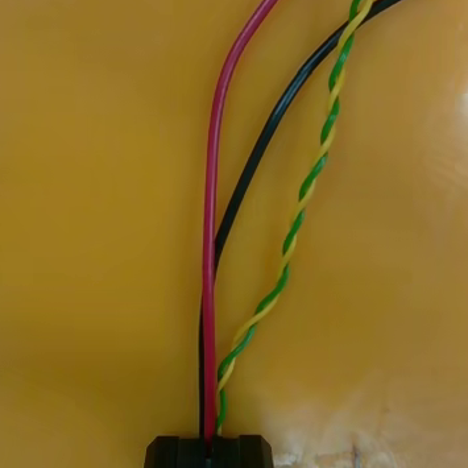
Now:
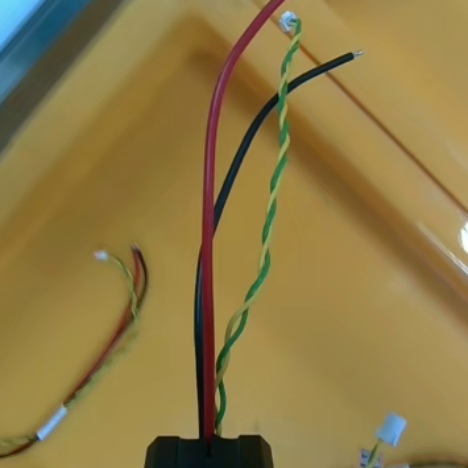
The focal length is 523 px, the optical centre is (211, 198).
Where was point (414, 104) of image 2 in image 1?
out of view
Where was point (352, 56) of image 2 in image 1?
moved
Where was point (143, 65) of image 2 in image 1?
out of view
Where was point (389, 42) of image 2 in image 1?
out of view
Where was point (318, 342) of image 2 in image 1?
[456, 176]
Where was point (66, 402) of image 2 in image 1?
out of view
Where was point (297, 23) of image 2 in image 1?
moved
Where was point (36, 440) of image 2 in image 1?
out of view
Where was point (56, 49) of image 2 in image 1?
out of view
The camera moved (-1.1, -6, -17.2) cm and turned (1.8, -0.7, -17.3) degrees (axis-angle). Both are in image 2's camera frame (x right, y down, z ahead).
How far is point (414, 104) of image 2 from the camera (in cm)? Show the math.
Same point in image 1: out of view, so can't triangulate
Estimated depth ≈ 17.7 cm
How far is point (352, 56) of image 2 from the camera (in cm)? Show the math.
Same point in image 1: it moved, so can't triangulate
Estimated depth ≈ 17.5 cm
